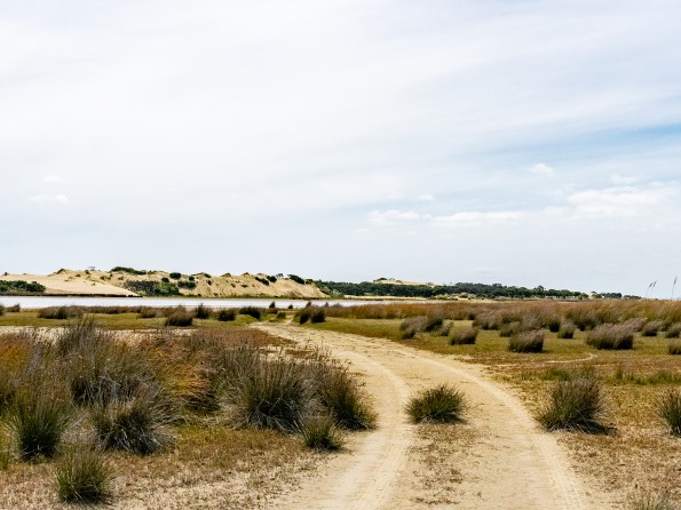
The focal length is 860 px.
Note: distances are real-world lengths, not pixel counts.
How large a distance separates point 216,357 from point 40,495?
7.38 meters

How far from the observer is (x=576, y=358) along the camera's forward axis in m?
25.5

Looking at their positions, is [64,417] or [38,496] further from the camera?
[64,417]

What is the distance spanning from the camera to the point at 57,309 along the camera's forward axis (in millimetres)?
40608

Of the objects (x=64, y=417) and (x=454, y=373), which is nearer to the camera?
(x=64, y=417)

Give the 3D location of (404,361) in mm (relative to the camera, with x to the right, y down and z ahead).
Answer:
(1831, 3094, 24252)

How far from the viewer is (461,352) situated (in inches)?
1094

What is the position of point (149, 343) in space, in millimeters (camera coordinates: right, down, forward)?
(-4022, 1909, 18076)

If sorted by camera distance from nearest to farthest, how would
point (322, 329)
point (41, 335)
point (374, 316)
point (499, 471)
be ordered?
point (499, 471), point (41, 335), point (322, 329), point (374, 316)

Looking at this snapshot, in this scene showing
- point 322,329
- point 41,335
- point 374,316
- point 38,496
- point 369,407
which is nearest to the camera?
point 38,496

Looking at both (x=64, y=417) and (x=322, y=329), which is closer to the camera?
(x=64, y=417)

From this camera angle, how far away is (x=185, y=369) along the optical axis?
52.2 ft

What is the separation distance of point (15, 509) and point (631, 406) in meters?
11.8

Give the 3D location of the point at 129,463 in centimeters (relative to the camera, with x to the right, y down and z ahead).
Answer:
(-279, 279, 1123)

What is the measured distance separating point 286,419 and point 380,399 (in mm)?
3617

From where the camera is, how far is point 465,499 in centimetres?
967

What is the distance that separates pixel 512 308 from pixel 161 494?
41880mm

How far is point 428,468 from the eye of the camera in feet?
37.0

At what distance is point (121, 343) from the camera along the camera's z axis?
16.6 m

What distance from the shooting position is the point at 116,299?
62.1 m

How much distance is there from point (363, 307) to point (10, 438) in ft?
133

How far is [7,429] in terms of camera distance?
1217 centimetres

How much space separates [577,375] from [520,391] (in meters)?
2.22
